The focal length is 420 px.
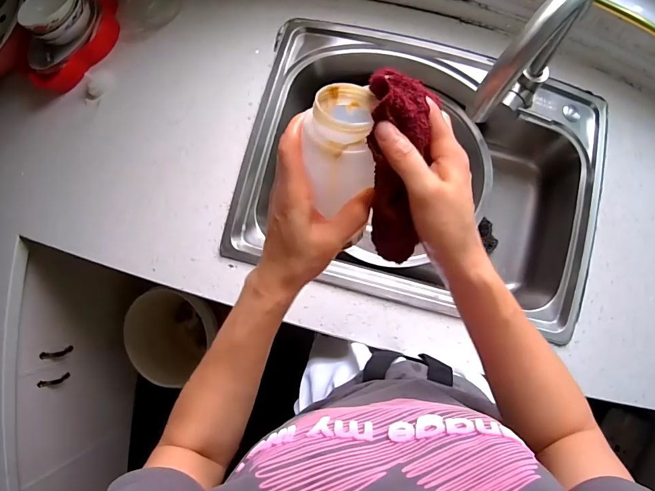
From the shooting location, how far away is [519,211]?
752 millimetres

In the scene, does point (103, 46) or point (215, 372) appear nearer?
point (215, 372)

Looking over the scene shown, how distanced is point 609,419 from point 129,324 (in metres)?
1.539

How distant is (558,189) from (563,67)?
24.0cm

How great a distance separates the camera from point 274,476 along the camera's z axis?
0.708 ft

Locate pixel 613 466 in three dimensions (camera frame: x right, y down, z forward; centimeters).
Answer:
(22.6, 16.8, 23.3)

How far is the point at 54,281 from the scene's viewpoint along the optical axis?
875 millimetres

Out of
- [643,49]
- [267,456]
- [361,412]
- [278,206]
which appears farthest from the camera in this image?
[643,49]

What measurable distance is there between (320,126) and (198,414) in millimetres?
269

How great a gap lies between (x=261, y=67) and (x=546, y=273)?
642mm

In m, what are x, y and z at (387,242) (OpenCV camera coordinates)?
(0.046, -0.003, 0.318)

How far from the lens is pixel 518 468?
20.5cm

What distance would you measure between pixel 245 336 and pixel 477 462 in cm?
21.3

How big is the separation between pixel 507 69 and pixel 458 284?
0.187m

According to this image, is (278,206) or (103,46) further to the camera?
(103,46)

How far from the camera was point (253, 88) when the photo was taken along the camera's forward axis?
2.159ft

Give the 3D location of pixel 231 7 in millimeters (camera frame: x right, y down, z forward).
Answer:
(-179, -452, 679)

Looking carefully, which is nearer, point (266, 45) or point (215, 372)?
point (215, 372)

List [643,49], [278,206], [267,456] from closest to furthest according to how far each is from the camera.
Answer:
[267,456] → [278,206] → [643,49]

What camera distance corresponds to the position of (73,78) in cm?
70.0

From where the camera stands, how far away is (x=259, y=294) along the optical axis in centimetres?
34.0

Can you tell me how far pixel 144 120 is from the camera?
2.232 feet

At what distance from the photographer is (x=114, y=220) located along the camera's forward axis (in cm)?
67.8
